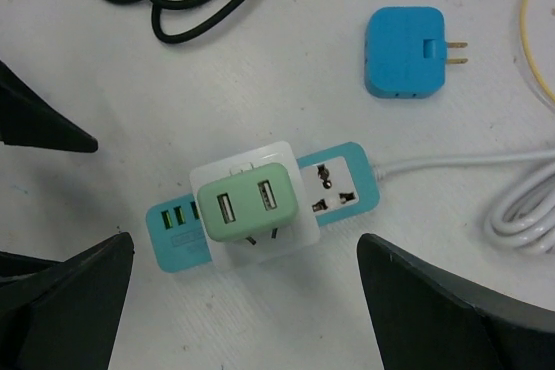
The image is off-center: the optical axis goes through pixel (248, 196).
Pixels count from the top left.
**Question:** Relative to the camera, where is the green plug? Axes are x right, y down, z forward; units are centimeters.
**Answer:** (0.2, 0.3, 16.5)

